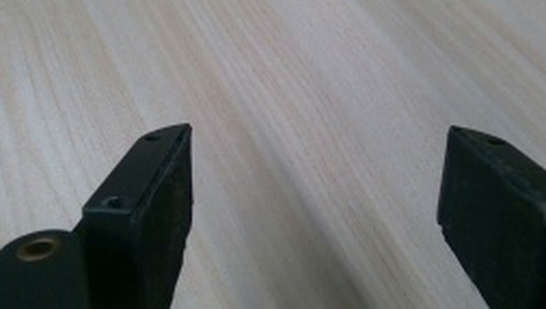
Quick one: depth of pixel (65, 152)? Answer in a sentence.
The distance between the lens and pixel (65, 152) is 15.3 cm.

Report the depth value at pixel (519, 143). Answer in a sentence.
Measured from the camera, pixel (519, 143) is 14.3 cm away.

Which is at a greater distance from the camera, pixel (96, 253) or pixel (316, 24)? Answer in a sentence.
Of pixel (96, 253) and pixel (316, 24), the one with the larger depth is pixel (316, 24).

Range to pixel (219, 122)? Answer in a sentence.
From the lens, pixel (219, 122) is about 15.2 cm away.

